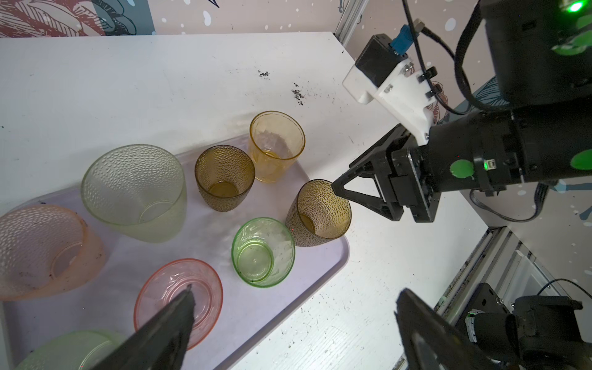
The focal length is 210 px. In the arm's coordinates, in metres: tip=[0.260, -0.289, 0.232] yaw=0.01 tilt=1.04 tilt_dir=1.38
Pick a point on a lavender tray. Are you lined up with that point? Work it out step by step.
Lavender tray: at (336, 259)
Going straight down, the gripper lands at: (238, 309)
Gap right in the image ≈ 0.150 m
Gap up in the image ≈ 0.068 m
Image right, in the arm's axes = (cos(yaw), sin(yaw)) = (cos(0.01), sin(0.01)) = (1.000, 0.010)
Image up, in the arm's axes = (-sin(yaw), cos(yaw)) = (-0.010, 1.000)
Move = gap right × image right + gap up × image up = 0.150 × (1.000, 0.010) + 0.068 × (-0.010, 1.000) = (0.149, 0.070) m
New position = tip + move = (0.260, -0.289) + (0.149, 0.070) = (0.409, -0.219) m
Length of the move = √(0.149² + 0.070²) = 0.165 m
Lined up (within 0.02 m)? 0.165 ≥ 0.02, so no
